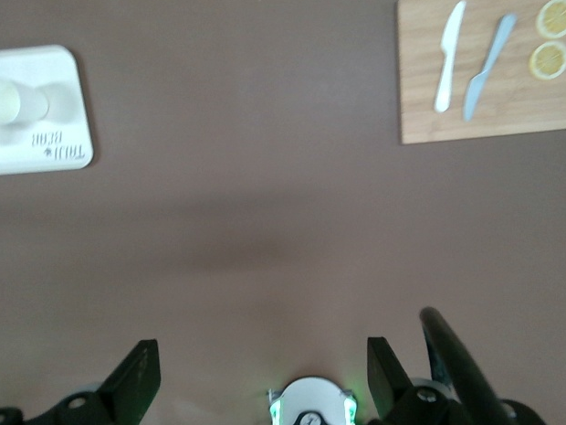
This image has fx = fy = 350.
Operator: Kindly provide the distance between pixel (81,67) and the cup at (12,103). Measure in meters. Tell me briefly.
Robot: It comes to 0.13 metres.
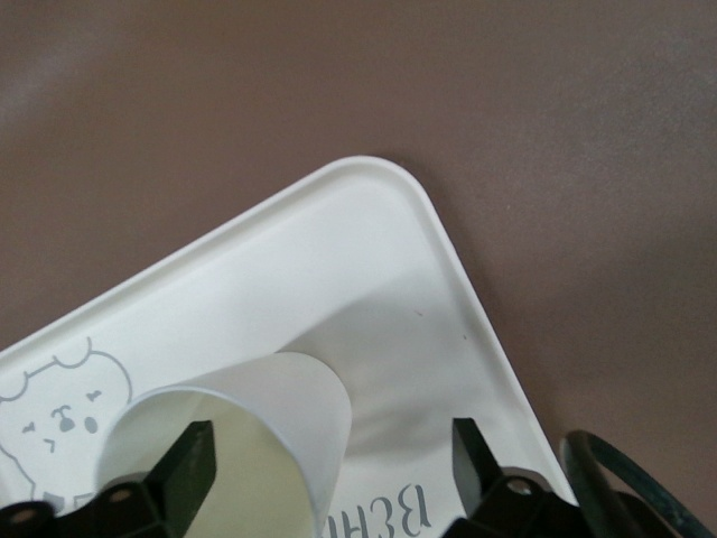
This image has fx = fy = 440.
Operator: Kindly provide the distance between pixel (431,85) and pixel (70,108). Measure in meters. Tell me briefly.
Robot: It comes to 0.19 metres.
